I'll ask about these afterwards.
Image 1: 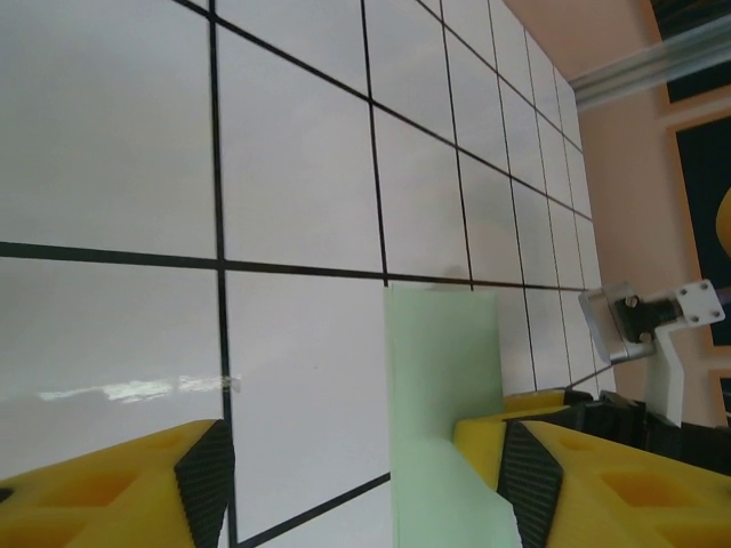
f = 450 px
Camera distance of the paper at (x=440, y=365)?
about 27.2 cm
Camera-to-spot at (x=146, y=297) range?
about 14.4 cm
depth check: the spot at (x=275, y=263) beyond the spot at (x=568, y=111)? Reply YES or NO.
NO
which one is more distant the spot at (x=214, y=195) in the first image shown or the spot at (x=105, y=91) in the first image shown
the spot at (x=214, y=195) in the first image shown
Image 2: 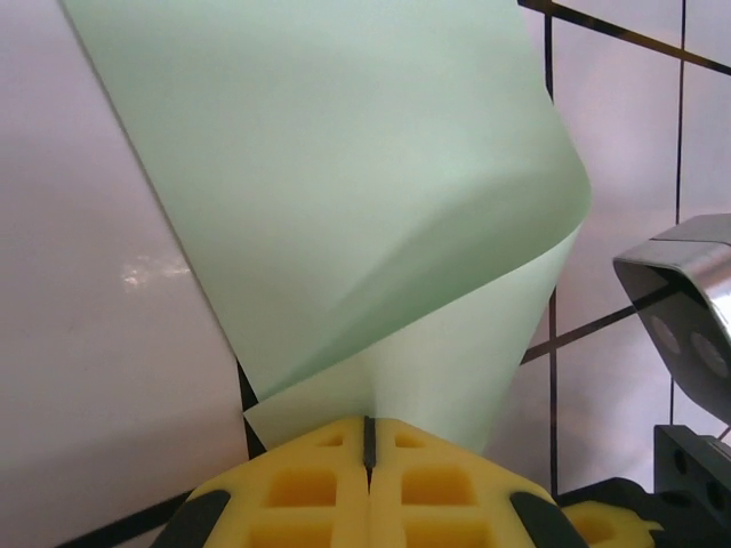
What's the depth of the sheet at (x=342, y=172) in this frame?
about 9.1 cm
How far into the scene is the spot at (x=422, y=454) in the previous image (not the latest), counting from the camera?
about 24.6 cm
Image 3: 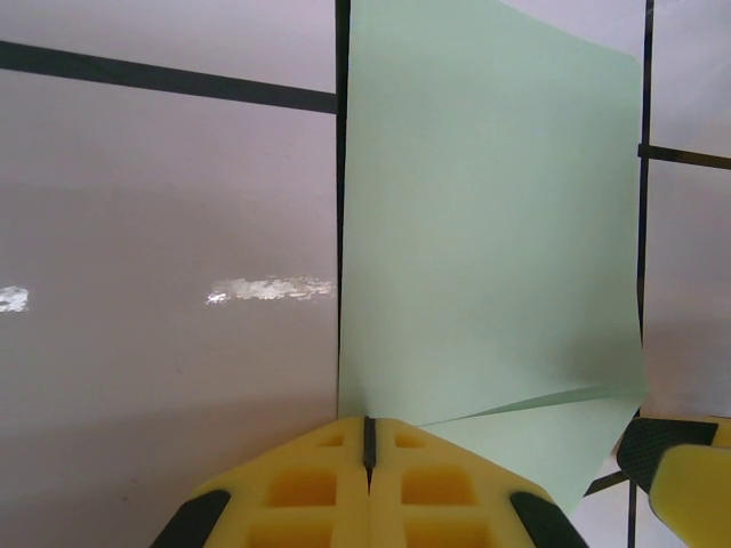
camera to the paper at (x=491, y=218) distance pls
about 10.9 cm
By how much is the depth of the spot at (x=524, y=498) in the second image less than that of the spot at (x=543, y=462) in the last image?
6.0 cm
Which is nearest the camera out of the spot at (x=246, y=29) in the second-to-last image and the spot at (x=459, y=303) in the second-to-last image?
the spot at (x=246, y=29) in the second-to-last image
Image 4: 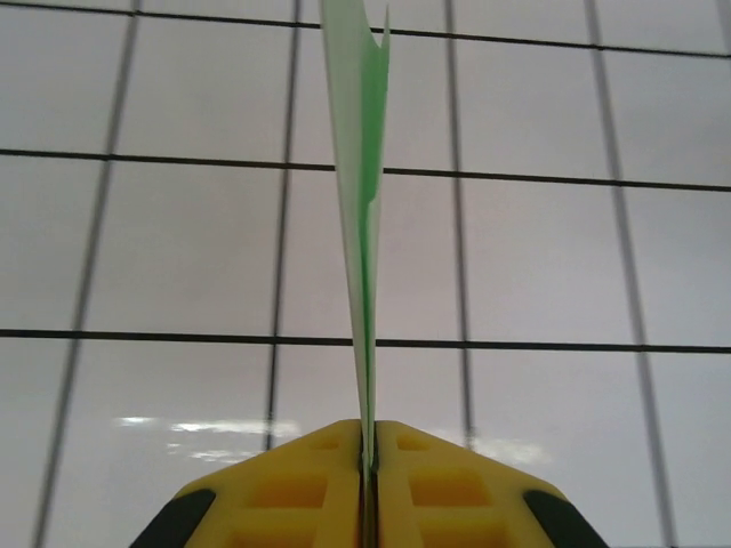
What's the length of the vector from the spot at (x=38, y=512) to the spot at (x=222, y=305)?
about 12.3 cm
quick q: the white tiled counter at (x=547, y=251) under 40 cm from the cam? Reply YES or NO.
YES
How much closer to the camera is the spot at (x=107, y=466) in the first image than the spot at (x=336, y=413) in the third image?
2.1 cm
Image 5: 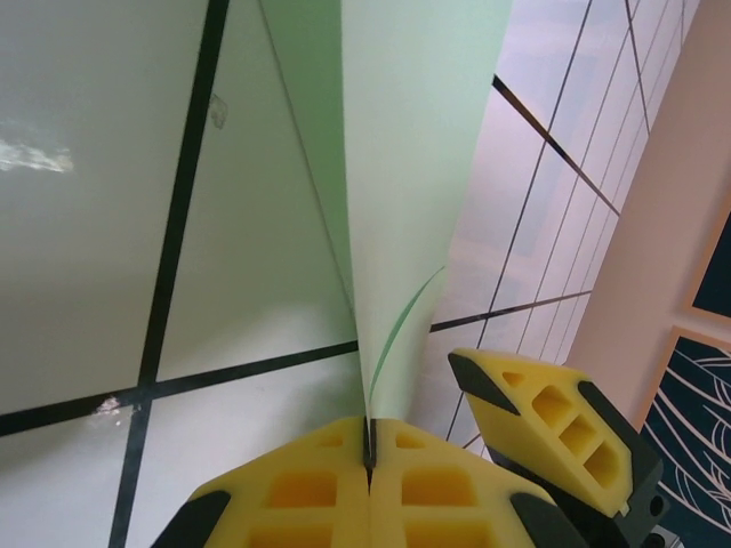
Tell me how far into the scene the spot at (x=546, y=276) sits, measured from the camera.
about 34.0 cm
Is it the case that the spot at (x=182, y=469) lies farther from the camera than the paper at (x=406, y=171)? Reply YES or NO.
NO
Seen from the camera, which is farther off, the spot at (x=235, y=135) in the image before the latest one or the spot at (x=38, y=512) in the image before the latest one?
the spot at (x=235, y=135) in the image before the latest one
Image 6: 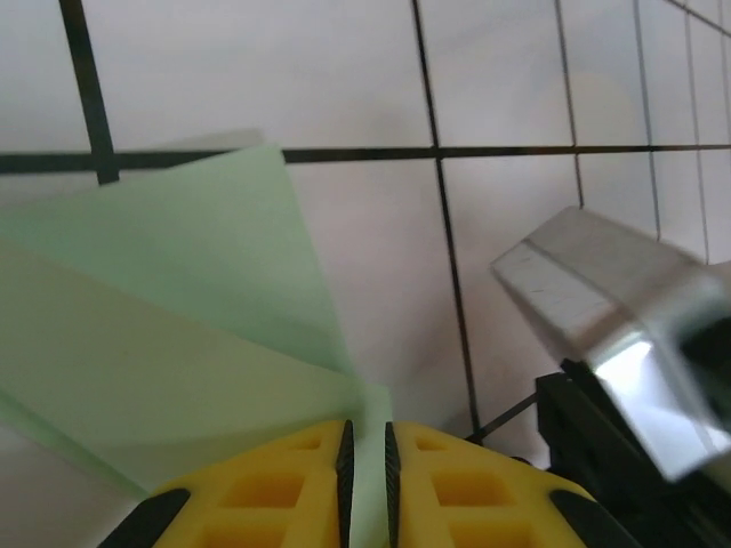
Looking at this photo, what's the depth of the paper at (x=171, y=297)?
about 9.5 cm
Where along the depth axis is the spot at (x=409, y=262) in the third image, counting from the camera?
about 9.9 cm
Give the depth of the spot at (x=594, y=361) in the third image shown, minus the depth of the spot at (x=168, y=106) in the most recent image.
3.3 cm
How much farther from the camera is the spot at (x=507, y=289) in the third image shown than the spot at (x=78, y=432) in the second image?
4.5 cm
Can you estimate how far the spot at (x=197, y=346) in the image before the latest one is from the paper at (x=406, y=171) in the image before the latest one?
about 8.0 cm
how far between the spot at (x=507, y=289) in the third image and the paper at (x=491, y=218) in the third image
about 1.8 cm
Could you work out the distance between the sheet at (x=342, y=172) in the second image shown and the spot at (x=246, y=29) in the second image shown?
about 3.0 cm
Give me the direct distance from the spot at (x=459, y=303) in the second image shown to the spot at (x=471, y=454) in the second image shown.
about 3.9 cm
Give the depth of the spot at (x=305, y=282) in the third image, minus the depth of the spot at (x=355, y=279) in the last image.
-3.9 cm
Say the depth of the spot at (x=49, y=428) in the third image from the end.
about 21.4 cm
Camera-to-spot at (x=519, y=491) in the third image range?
about 6.4 cm
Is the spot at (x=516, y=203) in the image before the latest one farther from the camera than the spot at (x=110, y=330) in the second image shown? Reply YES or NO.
YES
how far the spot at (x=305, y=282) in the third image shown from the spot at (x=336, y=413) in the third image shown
about 2.8 cm
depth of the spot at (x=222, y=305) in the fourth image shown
about 23.5 cm
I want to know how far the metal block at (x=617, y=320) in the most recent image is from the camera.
about 6.7 cm
